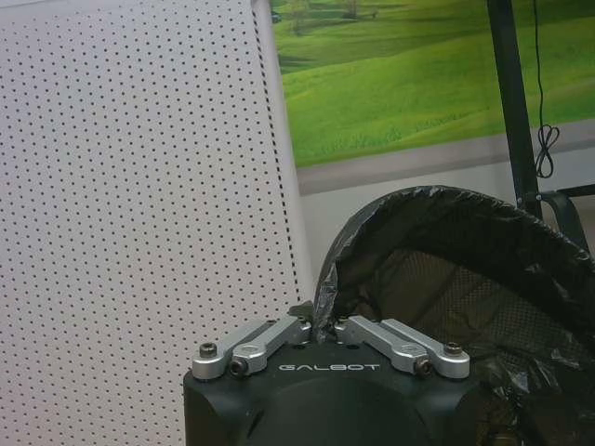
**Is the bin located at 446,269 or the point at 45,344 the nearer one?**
the bin located at 446,269

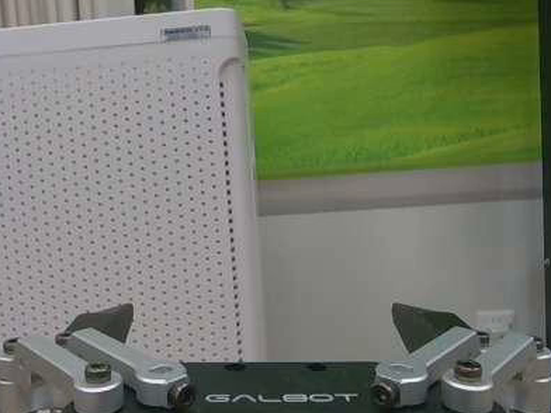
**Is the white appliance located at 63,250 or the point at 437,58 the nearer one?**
the white appliance located at 63,250

